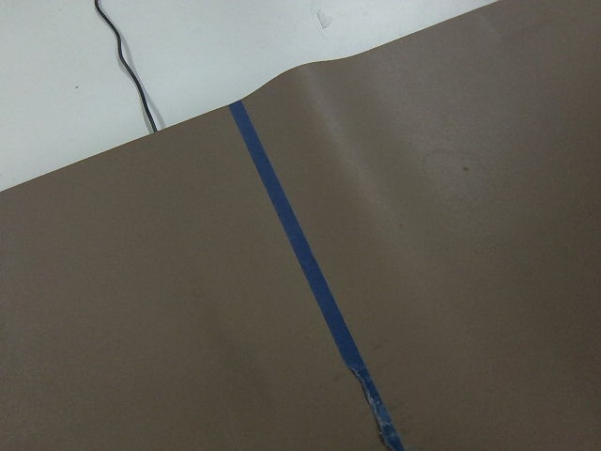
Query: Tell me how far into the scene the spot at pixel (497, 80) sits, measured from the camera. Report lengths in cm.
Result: 31.4
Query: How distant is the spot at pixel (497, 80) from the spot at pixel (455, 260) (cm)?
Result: 14.2
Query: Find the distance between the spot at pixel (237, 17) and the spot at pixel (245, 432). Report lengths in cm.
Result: 42.3
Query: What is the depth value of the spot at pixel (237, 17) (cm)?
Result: 48.2
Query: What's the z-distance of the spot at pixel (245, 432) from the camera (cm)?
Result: 24.2
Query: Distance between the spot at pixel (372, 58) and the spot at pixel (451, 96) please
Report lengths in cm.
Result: 6.5
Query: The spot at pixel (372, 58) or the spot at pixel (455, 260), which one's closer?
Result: spot at pixel (455, 260)
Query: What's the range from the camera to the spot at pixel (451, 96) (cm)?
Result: 31.1
